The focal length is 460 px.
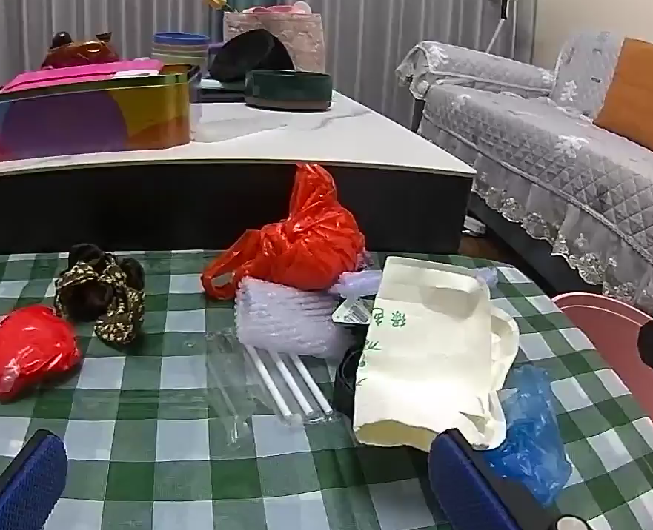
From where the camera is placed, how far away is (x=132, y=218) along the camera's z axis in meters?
0.406

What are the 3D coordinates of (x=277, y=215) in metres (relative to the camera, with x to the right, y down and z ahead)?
(-0.046, -0.047, 0.434)

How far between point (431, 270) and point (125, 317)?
0.216m

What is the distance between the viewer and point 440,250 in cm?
49.1

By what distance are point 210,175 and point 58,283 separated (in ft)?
0.546

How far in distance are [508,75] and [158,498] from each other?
6.687 ft

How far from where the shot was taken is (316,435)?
10.19 inches

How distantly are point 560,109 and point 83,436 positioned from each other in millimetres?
2028

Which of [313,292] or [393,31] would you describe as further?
[393,31]

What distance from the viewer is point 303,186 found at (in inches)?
14.04

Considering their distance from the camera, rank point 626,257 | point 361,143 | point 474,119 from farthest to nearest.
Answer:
point 474,119, point 626,257, point 361,143

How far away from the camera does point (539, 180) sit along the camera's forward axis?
3.509 ft

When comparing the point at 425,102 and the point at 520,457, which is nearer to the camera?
the point at 520,457

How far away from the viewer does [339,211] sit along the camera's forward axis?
1.190 feet

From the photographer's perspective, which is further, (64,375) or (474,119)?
(474,119)

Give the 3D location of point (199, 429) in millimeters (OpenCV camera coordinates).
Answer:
(-74, 97, 249)

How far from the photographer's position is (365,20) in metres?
2.045

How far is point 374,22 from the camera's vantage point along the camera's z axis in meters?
2.062

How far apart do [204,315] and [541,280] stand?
1.036 m

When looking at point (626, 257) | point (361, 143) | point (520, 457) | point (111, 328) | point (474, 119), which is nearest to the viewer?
point (520, 457)

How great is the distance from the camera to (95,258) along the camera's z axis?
1.138 ft

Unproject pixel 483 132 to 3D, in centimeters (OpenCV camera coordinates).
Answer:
(49.7, -41.4, 132.3)

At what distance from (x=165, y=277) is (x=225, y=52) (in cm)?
57.1
